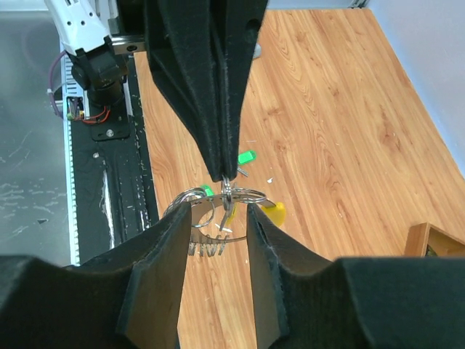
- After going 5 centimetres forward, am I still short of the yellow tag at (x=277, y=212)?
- no
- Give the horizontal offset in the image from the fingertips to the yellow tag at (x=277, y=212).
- right: 3.9 centimetres
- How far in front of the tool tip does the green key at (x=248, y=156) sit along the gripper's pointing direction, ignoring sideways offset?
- about 32.1 centimetres
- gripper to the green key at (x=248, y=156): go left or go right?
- right
